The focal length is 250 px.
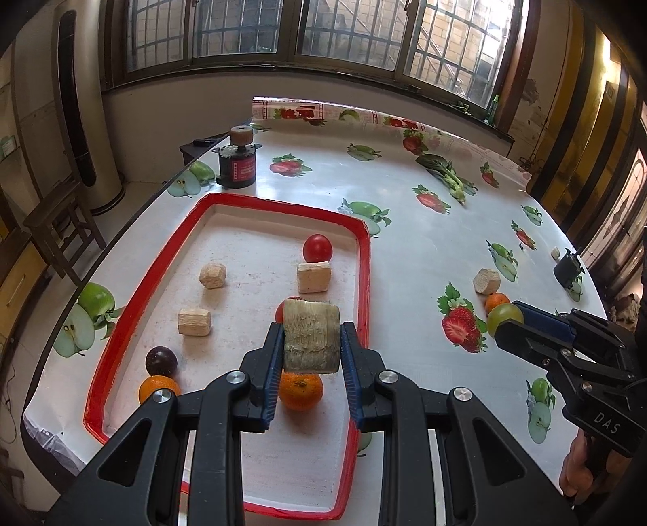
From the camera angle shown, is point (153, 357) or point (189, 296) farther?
point (189, 296)

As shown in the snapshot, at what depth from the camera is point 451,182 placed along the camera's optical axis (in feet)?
1.497

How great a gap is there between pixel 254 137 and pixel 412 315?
19.47 inches

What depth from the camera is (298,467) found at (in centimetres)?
14.1

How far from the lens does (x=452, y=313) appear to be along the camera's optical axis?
254 millimetres

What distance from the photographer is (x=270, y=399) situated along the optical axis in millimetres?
78

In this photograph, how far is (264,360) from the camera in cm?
9.3

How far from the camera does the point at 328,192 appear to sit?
14.96 inches

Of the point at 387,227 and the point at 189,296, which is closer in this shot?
the point at 189,296

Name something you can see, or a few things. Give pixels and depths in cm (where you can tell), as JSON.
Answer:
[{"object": "fruit-print table", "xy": [425, 251], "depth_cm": 31.9}, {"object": "red-rimmed tray", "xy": [121, 324], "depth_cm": 16.6}, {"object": "beige block", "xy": [313, 276], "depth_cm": 23.3}, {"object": "small orange", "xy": [496, 302]}, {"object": "dark plum", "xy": [161, 361], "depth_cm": 16.0}, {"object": "red tomato", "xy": [318, 248], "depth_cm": 25.3}]

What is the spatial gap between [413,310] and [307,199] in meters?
0.217

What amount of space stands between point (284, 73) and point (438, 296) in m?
1.338

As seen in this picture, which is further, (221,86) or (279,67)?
(221,86)

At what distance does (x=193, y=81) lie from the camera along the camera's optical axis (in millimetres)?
1070

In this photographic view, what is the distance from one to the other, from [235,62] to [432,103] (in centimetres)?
114.5

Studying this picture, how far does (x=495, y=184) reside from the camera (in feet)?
1.863

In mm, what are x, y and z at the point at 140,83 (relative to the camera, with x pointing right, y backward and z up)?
(-1141, -1030, 1215)

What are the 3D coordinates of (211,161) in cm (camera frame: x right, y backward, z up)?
(-17.0, -37.5, 17.7)
